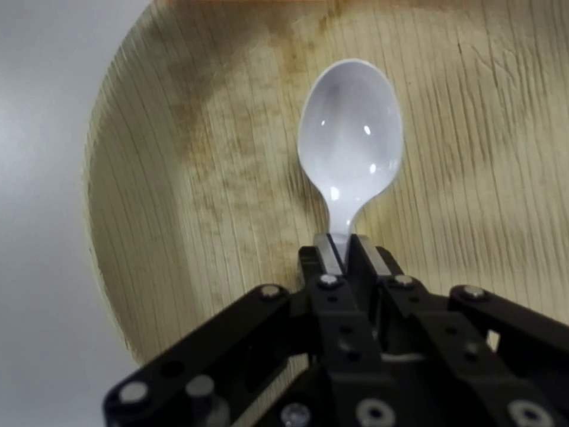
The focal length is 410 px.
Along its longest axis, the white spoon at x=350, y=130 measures 69 mm.
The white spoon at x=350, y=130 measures 41 mm across.
